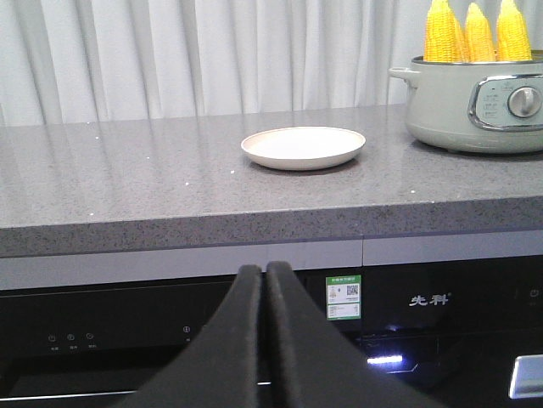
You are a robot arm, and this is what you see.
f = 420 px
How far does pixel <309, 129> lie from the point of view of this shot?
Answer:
Roughly 75.6 centimetres from the viewpoint.
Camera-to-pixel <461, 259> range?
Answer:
52.9 centimetres.
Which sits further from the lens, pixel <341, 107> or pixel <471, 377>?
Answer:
Pixel <341, 107> is more distant.
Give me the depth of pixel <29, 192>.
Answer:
Estimated at 60.9 centimetres.
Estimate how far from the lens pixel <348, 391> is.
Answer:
Pixel <348, 391> sits about 6.1 centimetres away.
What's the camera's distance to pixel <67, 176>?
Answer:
The camera is 67.1 centimetres from pixel <67, 176>.
